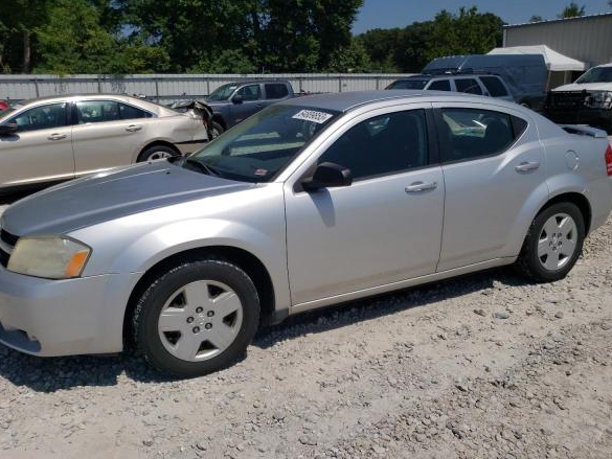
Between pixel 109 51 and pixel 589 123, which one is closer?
pixel 589 123

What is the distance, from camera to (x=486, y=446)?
9.35 feet

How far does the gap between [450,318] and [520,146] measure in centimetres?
142

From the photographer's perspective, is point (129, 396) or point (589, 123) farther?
point (589, 123)

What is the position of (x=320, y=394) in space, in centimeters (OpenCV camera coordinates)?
(8, 93, 331)

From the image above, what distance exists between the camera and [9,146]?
321 inches

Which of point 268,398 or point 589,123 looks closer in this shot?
point 268,398

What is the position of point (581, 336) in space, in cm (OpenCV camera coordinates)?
(185, 72, 395)

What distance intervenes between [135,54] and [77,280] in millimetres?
31849

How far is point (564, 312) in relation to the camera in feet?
14.2

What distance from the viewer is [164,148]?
9.23m

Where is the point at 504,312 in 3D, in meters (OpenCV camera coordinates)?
(1.46, 0.61, 4.33)

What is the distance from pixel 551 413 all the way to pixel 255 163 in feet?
7.54

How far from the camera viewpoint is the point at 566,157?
465 centimetres

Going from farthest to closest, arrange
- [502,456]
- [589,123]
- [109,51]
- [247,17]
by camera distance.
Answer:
1. [247,17]
2. [109,51]
3. [589,123]
4. [502,456]

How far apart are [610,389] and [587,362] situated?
302mm

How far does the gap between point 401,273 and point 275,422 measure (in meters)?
1.45

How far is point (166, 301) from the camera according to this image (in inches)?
127

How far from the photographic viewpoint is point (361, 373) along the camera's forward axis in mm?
3524

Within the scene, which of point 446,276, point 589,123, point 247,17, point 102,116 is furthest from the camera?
point 247,17

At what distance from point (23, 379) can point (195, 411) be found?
1.13 meters

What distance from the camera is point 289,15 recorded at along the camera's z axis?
38665 millimetres

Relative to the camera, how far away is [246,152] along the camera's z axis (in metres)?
4.16
